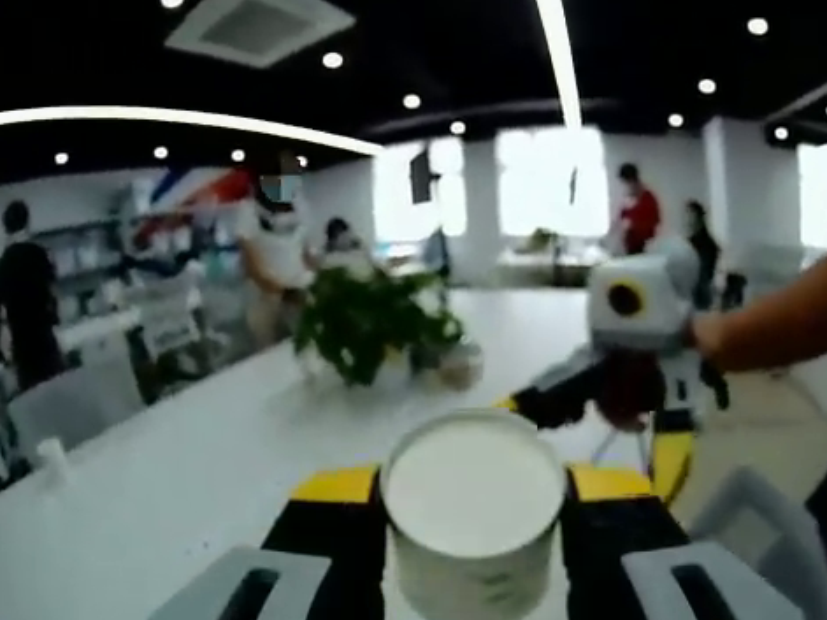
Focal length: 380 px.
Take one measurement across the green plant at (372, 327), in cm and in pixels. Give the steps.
Real span ≈ 38.8 cm
Edge pixels: (299, 324), (463, 331)
Span in pixels = √((463 - 299)² + (331 - 324)²) = 164 px
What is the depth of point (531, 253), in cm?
406.2
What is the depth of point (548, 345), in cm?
117.0
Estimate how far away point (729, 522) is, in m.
0.29
